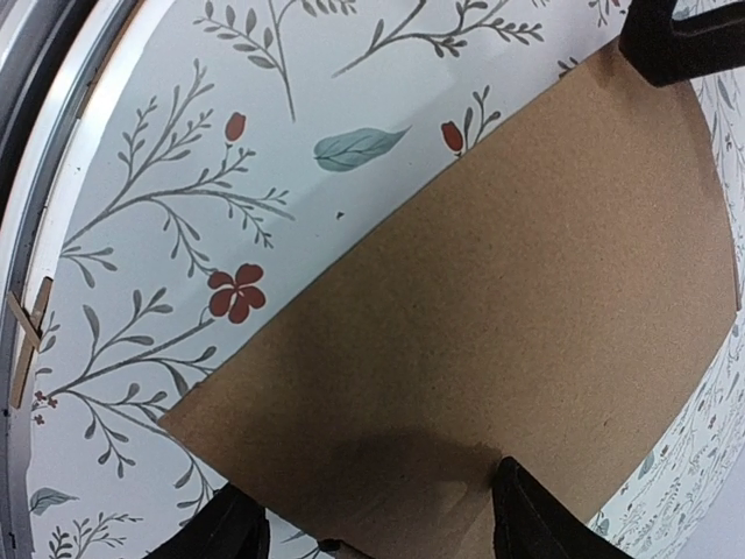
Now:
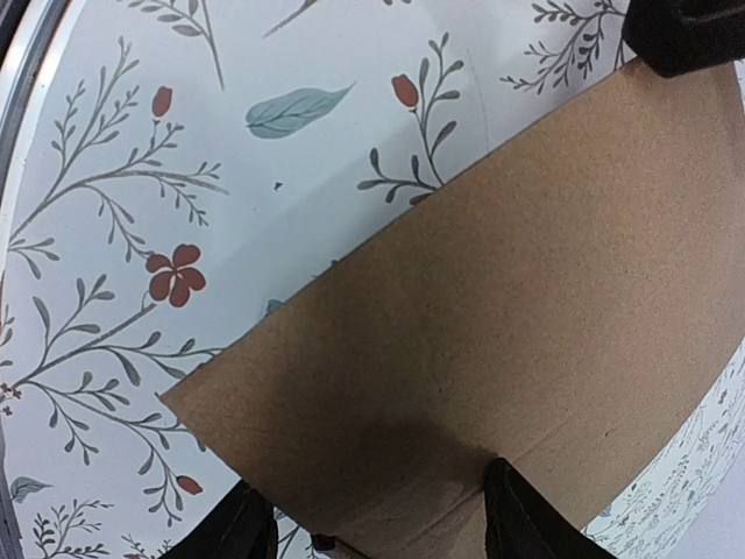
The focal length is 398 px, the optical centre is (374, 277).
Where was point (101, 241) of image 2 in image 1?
[164, 255]
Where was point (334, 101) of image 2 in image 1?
[392, 142]
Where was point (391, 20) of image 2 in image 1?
[442, 71]
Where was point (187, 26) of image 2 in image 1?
[262, 58]
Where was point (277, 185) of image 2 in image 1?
[339, 215]
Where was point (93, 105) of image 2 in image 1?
[165, 122]
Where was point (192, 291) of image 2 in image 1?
[252, 309]
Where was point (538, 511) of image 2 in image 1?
on the gripper
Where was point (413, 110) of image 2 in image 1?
[458, 154]
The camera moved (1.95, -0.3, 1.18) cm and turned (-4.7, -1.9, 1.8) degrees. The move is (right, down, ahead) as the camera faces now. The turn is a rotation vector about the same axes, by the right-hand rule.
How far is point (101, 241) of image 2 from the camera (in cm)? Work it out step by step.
Match in image 1: (164, 255)
Lens distortion: too large to triangulate
Depth by eye ≈ 9.5 cm
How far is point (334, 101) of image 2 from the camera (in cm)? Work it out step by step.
Match in image 1: (392, 142)
Lens distortion: too large to triangulate
Depth by eye ≈ 10.4 cm
